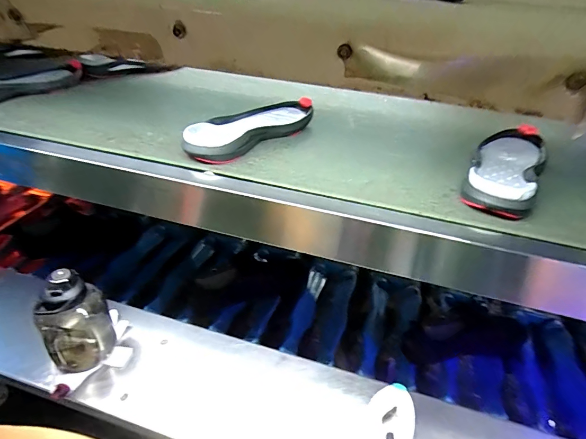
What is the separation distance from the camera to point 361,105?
3.240ft

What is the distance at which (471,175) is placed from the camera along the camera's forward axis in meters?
0.605

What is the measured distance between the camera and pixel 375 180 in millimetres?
644

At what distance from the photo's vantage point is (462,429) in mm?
719

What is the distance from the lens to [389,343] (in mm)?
957

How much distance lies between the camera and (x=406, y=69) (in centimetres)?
31.1

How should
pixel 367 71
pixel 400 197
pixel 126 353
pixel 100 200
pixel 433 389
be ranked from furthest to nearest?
1. pixel 433 389
2. pixel 126 353
3. pixel 100 200
4. pixel 400 197
5. pixel 367 71

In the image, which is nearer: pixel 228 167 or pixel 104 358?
pixel 228 167

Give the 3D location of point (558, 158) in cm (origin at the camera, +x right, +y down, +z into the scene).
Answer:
(53.6, -12.3, 72.6)

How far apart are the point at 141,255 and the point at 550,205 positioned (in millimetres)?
1041

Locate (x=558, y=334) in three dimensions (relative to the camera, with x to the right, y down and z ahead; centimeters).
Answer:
(70.5, 30.6, 95.3)

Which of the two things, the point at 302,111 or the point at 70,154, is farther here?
the point at 302,111

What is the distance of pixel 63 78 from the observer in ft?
2.589

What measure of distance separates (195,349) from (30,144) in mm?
534

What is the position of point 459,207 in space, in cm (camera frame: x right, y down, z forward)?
(28.3, -2.1, 61.2)

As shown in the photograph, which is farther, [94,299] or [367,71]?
[94,299]

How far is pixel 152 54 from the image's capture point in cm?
38.8

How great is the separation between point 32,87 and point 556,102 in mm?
895

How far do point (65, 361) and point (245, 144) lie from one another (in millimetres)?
557

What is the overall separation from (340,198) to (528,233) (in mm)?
291

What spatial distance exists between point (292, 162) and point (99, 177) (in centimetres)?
35.6

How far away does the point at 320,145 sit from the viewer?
2.496ft

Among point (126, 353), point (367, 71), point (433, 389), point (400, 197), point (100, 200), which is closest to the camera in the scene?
point (367, 71)
